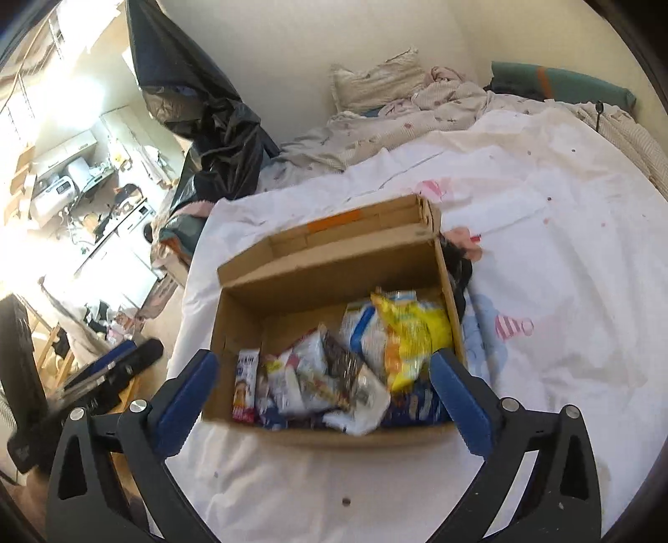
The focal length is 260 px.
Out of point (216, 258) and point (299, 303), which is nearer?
point (299, 303)

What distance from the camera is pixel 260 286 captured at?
32.4 cm

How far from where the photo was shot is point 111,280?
6.167 ft

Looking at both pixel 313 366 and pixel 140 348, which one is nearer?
pixel 140 348

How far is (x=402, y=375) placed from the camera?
19.7 centimetres

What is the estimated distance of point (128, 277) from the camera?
2091 millimetres

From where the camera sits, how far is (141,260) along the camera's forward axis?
7.463ft

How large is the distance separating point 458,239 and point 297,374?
31.9 cm

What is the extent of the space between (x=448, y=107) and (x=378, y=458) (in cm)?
105.2

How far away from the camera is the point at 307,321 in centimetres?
36.8

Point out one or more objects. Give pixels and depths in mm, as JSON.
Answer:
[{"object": "cardboard box", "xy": [334, 434], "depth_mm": 198}]

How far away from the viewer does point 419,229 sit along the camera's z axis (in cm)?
29.8

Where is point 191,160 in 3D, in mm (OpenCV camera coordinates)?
(-511, -454, 825)

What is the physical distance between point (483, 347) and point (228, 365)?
319 mm

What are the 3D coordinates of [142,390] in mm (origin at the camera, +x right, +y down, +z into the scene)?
(-1120, 695, 1187)

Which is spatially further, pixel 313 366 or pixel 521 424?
pixel 313 366

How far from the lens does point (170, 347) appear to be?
4.858 ft

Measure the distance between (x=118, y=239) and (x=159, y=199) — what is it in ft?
2.543
